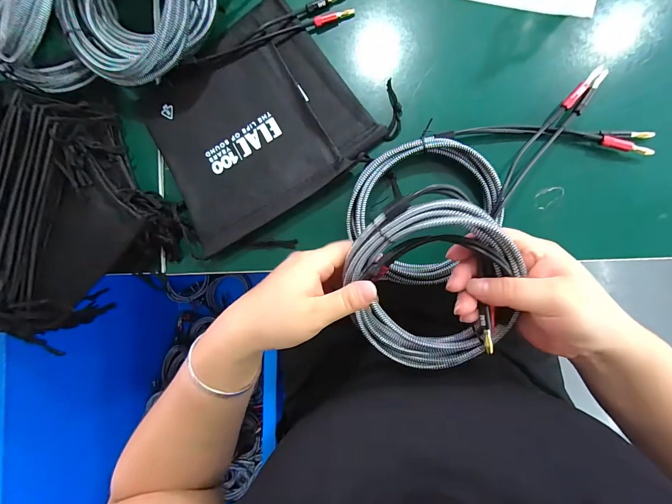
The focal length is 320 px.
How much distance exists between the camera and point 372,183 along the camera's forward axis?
316 mm

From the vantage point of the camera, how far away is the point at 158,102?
14.69 inches

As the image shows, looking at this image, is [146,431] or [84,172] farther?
[84,172]

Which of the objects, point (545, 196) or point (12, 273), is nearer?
point (545, 196)

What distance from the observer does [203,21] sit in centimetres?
34.2

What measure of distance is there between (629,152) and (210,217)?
420mm

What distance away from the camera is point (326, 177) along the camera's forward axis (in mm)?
326

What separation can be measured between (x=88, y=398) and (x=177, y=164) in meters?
0.812

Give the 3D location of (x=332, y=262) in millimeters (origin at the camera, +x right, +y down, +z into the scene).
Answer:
(-2, 9, 259)

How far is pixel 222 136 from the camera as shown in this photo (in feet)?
1.184

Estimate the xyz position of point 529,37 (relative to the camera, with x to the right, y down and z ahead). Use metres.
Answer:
(0.196, -0.216, 0.308)

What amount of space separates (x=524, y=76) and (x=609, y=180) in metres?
0.132

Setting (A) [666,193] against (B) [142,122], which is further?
(B) [142,122]

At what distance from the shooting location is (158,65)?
329mm

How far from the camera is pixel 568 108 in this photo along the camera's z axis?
286 mm

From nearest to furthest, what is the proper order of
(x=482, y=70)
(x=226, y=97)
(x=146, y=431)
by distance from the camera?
(x=146, y=431) → (x=482, y=70) → (x=226, y=97)

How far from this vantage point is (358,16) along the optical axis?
1.110ft

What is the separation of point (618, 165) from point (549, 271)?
161 mm

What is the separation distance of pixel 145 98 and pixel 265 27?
16.3 cm

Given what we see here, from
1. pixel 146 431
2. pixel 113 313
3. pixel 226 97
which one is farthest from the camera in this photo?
pixel 113 313

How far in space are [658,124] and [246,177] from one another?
1.348 ft

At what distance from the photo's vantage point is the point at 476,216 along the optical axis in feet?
0.745

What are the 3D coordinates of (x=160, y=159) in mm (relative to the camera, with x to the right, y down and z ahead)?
(-206, -109, 378)
